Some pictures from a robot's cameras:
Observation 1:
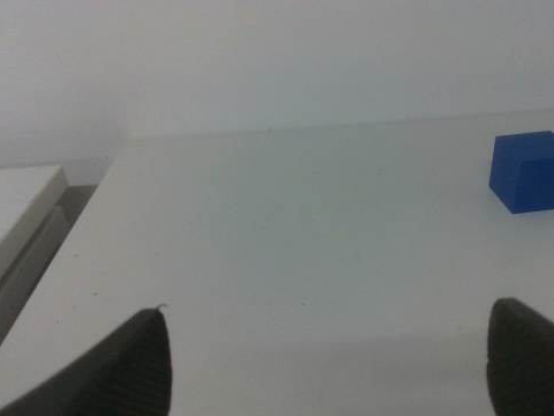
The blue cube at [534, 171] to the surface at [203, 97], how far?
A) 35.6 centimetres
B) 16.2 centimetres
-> A)
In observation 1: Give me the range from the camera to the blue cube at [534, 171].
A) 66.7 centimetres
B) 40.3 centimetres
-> B)
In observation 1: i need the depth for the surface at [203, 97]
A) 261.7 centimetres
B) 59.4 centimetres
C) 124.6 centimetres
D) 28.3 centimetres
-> B)
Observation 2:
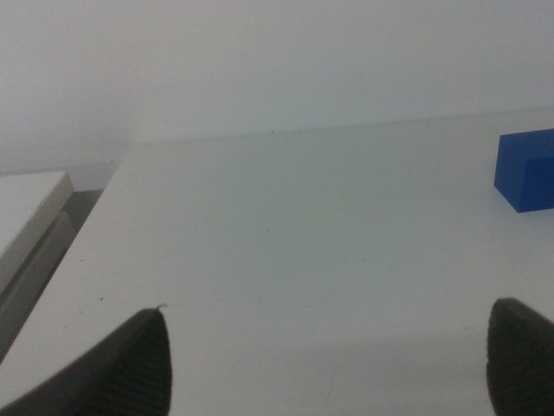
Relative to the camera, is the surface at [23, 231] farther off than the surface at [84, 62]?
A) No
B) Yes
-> A)
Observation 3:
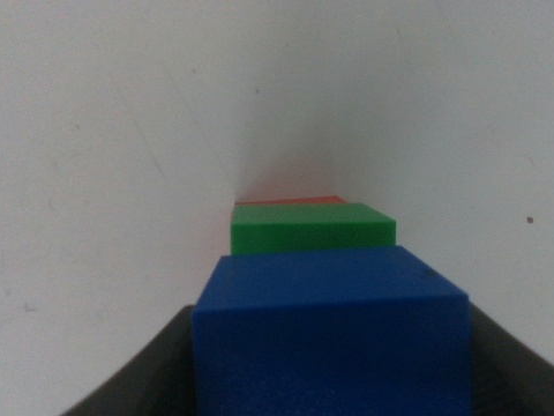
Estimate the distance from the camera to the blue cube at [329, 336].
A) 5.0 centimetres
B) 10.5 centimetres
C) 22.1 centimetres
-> B)
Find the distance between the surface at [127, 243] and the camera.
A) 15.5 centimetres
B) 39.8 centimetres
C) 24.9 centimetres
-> C)
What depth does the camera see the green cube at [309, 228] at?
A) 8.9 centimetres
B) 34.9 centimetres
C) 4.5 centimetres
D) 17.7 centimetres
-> D)
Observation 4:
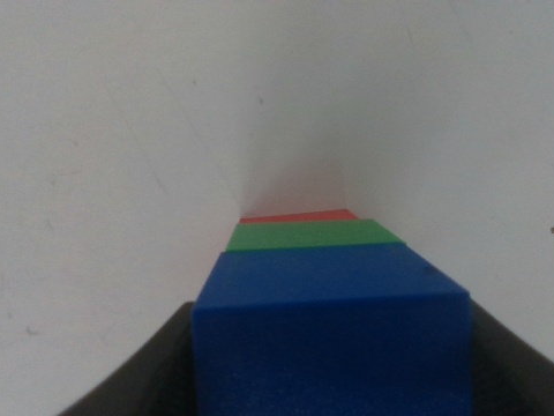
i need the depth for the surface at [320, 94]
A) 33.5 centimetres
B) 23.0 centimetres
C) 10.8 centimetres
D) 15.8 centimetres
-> B)
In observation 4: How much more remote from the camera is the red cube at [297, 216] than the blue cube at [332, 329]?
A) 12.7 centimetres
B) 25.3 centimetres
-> A)
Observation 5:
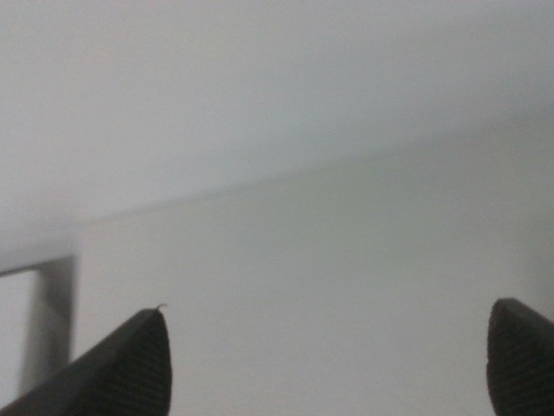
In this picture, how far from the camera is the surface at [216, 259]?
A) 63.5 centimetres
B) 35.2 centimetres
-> A)
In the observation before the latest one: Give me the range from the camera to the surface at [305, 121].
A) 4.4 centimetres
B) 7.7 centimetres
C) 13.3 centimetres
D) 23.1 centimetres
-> D)
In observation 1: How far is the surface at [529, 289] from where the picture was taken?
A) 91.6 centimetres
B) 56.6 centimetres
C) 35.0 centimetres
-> C)
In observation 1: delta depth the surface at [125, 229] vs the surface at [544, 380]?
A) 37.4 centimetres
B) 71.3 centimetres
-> A)
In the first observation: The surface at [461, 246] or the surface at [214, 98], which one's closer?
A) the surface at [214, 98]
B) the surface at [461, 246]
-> B)
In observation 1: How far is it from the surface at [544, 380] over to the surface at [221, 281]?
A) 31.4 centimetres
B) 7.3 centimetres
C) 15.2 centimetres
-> A)
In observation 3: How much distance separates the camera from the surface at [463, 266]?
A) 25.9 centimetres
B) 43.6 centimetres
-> A)
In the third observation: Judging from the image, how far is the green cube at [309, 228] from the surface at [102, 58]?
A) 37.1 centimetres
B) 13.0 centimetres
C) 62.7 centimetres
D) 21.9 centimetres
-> B)
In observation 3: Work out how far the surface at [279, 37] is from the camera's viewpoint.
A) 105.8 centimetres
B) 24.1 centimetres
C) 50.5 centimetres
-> B)
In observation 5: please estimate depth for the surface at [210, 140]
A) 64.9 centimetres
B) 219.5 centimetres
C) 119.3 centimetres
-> A)
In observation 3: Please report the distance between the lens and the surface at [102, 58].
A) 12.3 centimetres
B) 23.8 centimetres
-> B)
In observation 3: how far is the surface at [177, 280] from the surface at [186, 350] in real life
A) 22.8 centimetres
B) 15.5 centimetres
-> B)
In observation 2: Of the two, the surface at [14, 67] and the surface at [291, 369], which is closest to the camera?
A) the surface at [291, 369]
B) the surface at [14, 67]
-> A)
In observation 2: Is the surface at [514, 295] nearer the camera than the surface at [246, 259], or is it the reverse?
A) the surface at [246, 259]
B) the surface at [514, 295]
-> B)
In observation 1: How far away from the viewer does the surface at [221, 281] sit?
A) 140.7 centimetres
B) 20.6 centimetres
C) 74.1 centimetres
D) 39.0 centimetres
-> D)
